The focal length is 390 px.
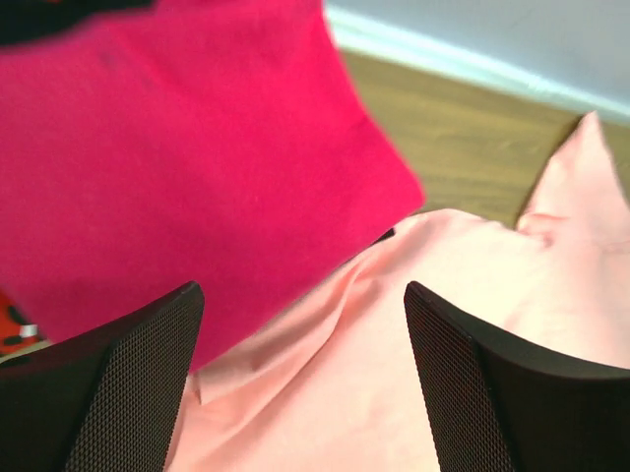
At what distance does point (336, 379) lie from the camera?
0.333 metres

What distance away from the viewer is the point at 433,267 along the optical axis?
38.1 centimetres

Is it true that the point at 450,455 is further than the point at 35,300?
No

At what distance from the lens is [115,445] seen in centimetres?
8.7

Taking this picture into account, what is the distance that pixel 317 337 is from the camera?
31.5 centimetres

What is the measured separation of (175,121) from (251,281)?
9.5cm

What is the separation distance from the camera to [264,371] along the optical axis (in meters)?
0.289

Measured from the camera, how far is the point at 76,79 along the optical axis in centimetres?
18.0

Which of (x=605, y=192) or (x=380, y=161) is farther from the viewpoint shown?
(x=605, y=192)

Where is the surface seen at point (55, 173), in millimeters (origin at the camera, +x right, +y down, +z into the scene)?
(-121, -31, 176)

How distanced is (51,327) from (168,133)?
0.110 meters

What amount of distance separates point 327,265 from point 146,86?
0.457ft

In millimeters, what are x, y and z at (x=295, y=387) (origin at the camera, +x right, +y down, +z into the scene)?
(-17, 118, 307)

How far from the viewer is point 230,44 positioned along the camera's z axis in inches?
8.61

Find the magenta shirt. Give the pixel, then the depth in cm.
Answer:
(149,147), 19.7 cm

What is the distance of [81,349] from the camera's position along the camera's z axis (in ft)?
0.270

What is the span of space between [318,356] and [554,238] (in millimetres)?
322

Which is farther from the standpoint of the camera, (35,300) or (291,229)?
(291,229)
